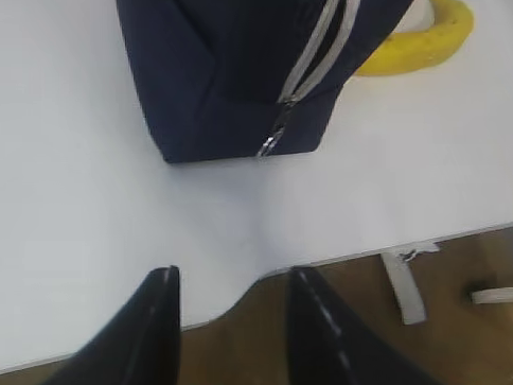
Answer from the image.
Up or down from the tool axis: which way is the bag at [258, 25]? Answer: up
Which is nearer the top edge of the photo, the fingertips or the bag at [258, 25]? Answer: the bag at [258, 25]
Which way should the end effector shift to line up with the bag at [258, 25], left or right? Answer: right
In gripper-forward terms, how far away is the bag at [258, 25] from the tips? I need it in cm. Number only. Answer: 20.3
